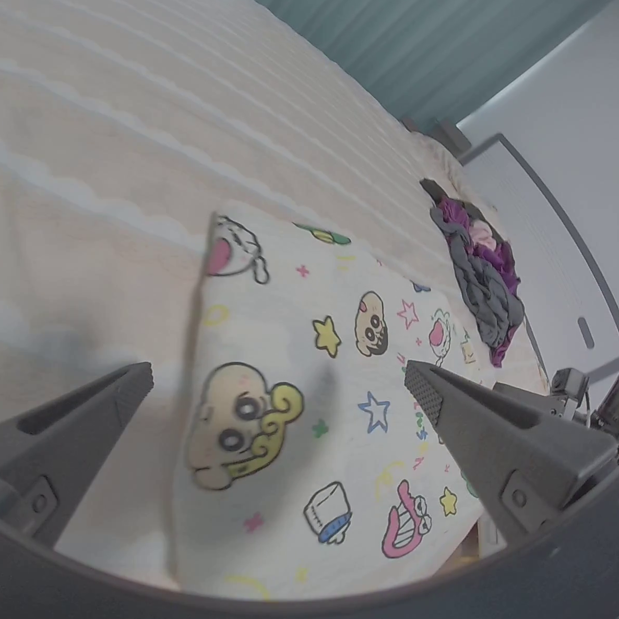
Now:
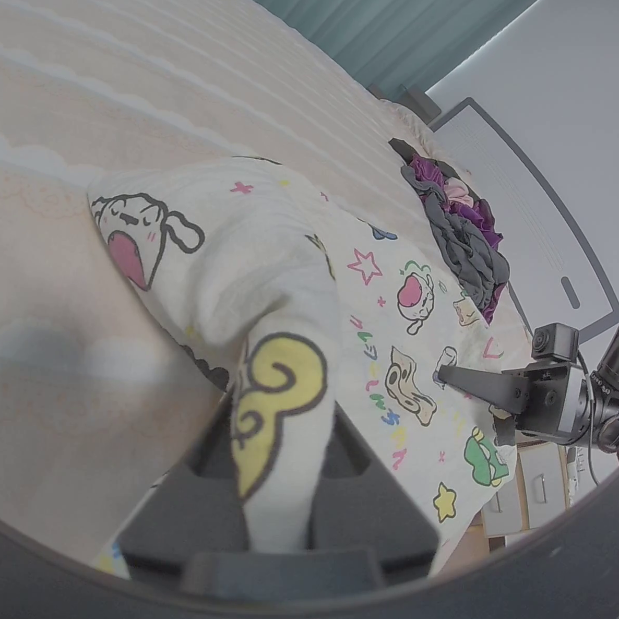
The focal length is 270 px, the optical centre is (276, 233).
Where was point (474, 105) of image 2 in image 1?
[504, 142]
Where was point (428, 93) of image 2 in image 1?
[459, 126]
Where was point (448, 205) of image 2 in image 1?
[472, 247]
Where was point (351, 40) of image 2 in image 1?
[387, 72]
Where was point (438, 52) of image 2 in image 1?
[471, 86]
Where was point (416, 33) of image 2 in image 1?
[450, 67]
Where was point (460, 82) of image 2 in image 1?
[491, 117]
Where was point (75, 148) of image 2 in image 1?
[193, 218]
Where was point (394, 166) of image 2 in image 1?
[424, 208]
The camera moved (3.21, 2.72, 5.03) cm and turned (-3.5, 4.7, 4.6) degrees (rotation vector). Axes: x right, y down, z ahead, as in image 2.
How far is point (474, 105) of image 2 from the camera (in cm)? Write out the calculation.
Match in image 1: (504, 142)
Lens distortion: too large to triangulate
Estimated depth ≈ 136.6 cm
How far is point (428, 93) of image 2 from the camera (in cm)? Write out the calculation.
Match in image 1: (459, 126)
Lens distortion: too large to triangulate
Estimated depth ≈ 166.4 cm
